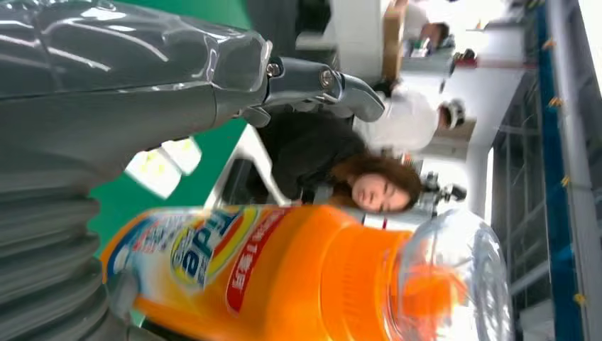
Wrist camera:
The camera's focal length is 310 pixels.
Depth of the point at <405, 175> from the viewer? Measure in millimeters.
983 mm.

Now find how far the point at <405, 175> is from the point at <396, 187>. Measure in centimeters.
4.9 cm.

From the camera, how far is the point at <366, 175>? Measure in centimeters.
98.6 cm.

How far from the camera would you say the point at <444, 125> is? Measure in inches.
78.7 in.

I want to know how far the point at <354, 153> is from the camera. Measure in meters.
0.964 m.

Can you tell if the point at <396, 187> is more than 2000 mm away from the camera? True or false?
False.

